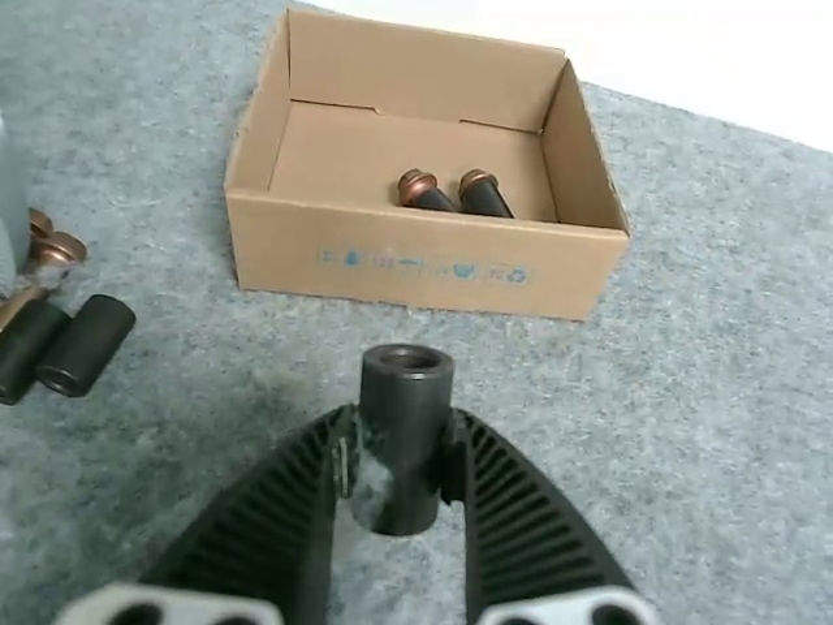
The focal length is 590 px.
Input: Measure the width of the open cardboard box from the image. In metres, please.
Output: 0.154 m
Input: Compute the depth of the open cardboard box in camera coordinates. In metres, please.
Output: 0.231 m
